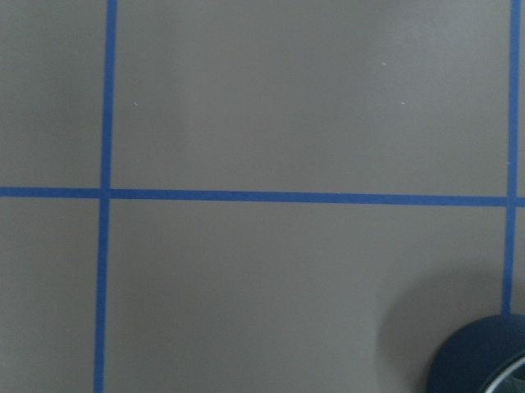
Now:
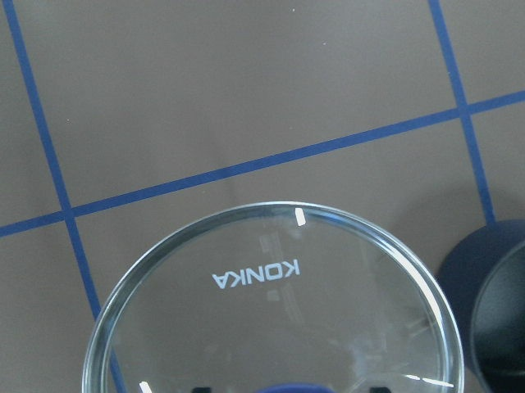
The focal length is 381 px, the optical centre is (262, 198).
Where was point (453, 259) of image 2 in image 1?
[464, 338]
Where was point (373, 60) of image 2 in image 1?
[442, 130]
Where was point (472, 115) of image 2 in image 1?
[517, 208]
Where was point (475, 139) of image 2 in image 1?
[513, 231]
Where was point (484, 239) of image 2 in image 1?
[501, 329]
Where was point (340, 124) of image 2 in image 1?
[394, 180]
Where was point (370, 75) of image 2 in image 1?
[435, 143]
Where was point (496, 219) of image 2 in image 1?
[511, 311]
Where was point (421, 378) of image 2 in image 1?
out of view
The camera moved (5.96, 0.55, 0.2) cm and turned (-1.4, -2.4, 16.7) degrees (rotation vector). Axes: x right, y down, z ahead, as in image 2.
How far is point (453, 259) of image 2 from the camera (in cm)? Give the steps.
Match in image 1: (464, 338)
Lens distortion: small
Corrected for the turn = (464, 338) rotated by (1.4, 2.4, -16.7) degrees = (515, 264)
Parallax in x = 515 − 453 = 62 px
Pixels from centre = 515 − 262 = 253 px
Depth = (focal length × move right − pixels from centre × move ahead) / parallax = (381 × 5.96 − 253 × 0.2) / 62 = (2270.76 − 50.6) / 62 = 2220.16 / 62 = 35.8 cm
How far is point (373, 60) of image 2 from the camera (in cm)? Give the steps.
Match in image 1: (442, 130)
Lens distortion: small
Corrected for the turn = (442, 130) rotated by (1.4, 2.4, -16.7) degrees = (433, 66)
Parallax in x = 433 − 373 = 60 px
Pixels from centre = 433 − 262 = 171 px
Depth = (focal length × move right − pixels from centre × move ahead) / parallax = (381 × 5.96 − 171 × 0.2) / 60 = (2270.76 − 34.2) / 60 = 2236.56 / 60 = 37.3 cm
